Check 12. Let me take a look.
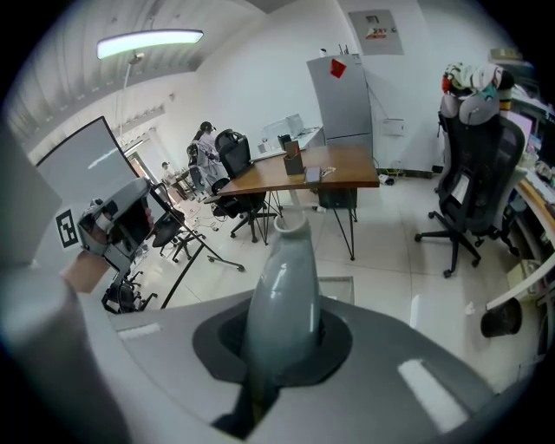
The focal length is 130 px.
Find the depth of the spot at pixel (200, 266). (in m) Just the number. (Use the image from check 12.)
1.50

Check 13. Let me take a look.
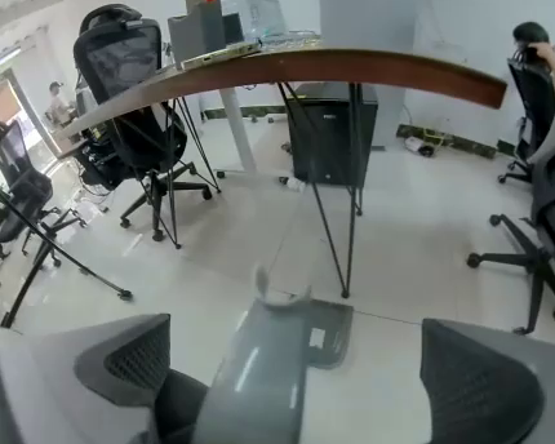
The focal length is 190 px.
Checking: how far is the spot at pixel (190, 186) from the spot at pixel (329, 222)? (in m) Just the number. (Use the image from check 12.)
4.11

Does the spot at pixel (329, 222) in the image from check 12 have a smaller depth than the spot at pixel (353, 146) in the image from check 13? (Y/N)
N.

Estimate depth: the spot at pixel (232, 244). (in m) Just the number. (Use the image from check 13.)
0.97

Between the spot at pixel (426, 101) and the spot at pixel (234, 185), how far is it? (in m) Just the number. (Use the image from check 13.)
1.61

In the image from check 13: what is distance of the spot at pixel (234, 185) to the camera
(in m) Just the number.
1.29

